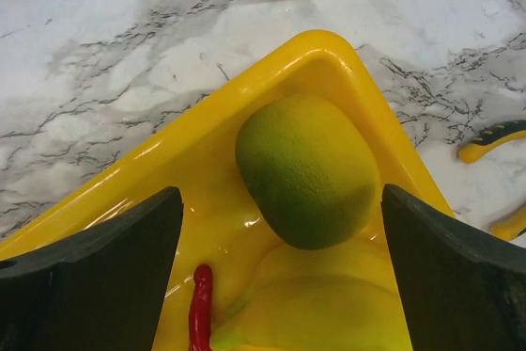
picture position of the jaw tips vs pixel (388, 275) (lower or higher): higher
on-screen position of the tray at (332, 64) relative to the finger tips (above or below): above
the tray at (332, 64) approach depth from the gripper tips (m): 0.04
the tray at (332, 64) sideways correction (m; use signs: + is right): 0.02
